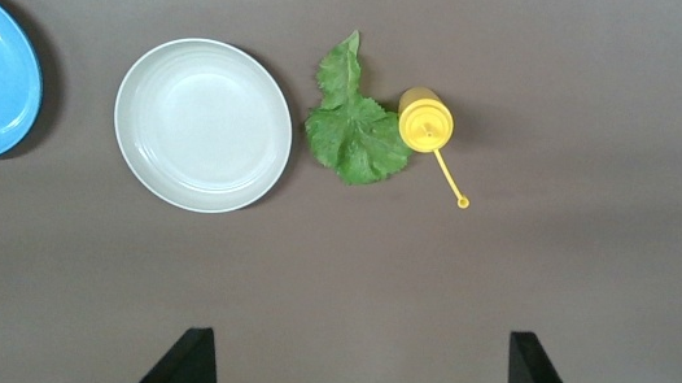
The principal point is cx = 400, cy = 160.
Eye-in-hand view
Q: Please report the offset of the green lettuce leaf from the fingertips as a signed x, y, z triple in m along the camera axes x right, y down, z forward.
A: (-0.041, -0.083, 0.406)
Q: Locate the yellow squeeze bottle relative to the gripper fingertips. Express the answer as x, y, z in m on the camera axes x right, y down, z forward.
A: (0.034, -0.092, 0.270)
